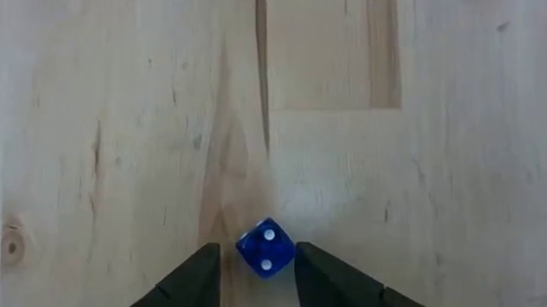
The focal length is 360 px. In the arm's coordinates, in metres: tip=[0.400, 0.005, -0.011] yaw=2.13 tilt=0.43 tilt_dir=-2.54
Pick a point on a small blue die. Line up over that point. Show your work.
Small blue die: at (264, 245)
Where the gripper would land: (260, 255)
Gap right in the image ≈ 0.001 m
Gap up in the image ≈ 0.003 m
Image right, in the arm's axes = (cos(yaw), sin(yaw)) = (cos(2.13), sin(2.13)) = (-0.531, 0.848)
Image up, in the arm's axes = (-sin(yaw), cos(yaw)) = (-0.848, -0.531)
Move = gap right × image right + gap up × image up = 0.001 × (-0.531, 0.848) + 0.003 × (-0.848, -0.531) = (-0.003, -0.001) m
Goal = tip + move = (0.400, 0.005) + (-0.003, -0.001) = (0.397, 0.004) m
Length of the move = √((-0.003)² + (-0.001)²) = 0.003 m
Already lined up (within 0.02 m)? 0.003 < 0.02, so yes
